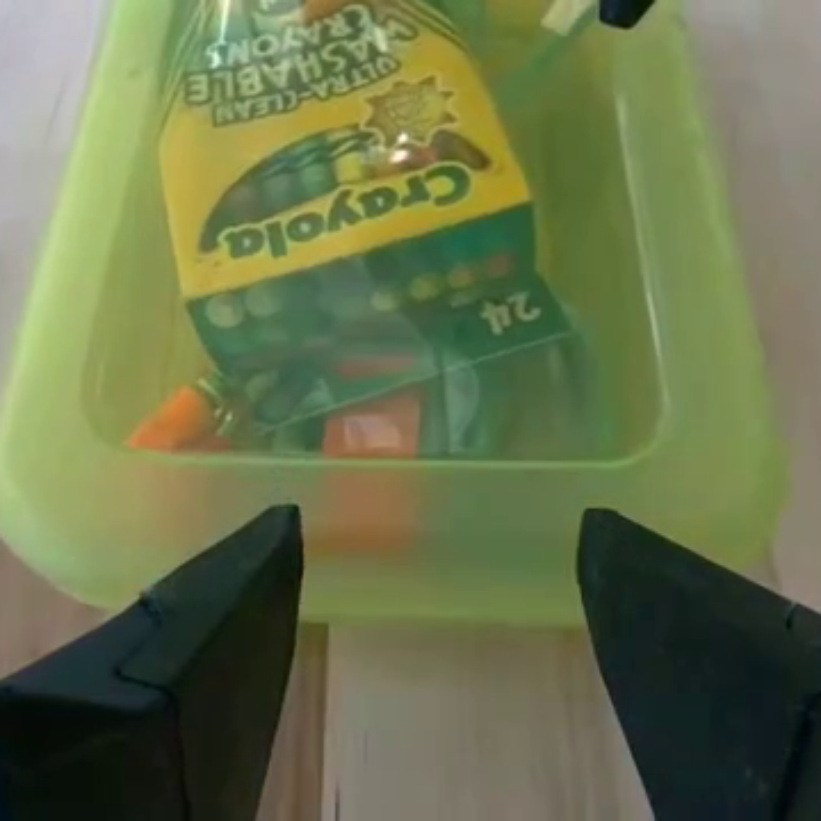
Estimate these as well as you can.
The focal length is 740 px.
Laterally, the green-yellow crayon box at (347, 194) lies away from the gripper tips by 0.7 inches to the left.
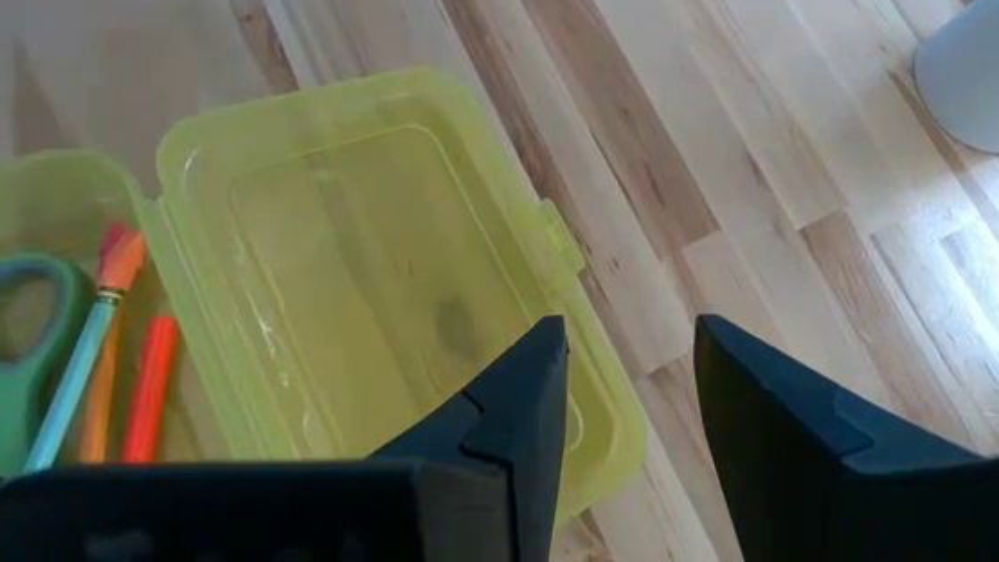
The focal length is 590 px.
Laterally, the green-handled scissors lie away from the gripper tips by 8.8 inches to the left.
